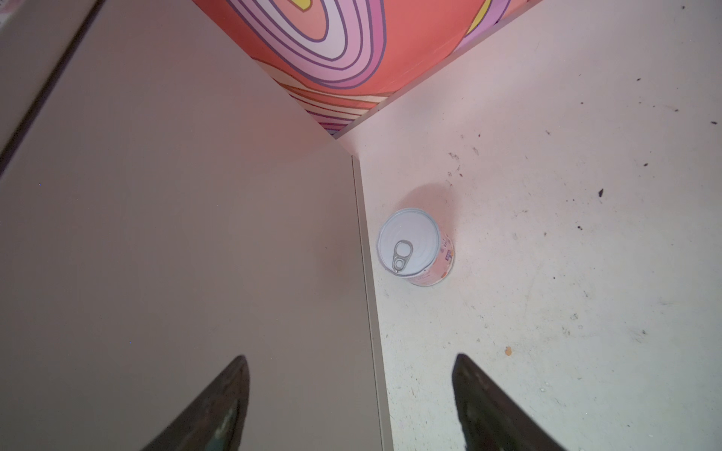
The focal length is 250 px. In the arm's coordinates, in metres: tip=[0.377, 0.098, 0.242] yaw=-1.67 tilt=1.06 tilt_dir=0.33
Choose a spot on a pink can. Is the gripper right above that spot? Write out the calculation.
Pink can: at (414, 246)
Going straight down, the gripper lands at: (474, 359)
Gap right in the picture ≈ -0.027 m
Gap up in the picture ≈ 0.104 m
Picture right, in the arm's axes = (cos(yaw), sin(yaw)) = (cos(-1.67), sin(-1.67)) = (-0.099, -0.995)
Picture up, in the arm's axes = (-sin(yaw), cos(yaw)) = (0.995, -0.099)
Move = gap right × picture right + gap up × picture up = -0.027 × (-0.099, -0.995) + 0.104 × (0.995, -0.099) = (0.106, 0.017) m
Goal = tip + move = (0.377, 0.098) + (0.106, 0.017) = (0.483, 0.115) m
Length of the move = √(0.106² + 0.017²) = 0.107 m
Lined up (within 0.02 m)? 0.107 ≥ 0.02, so no
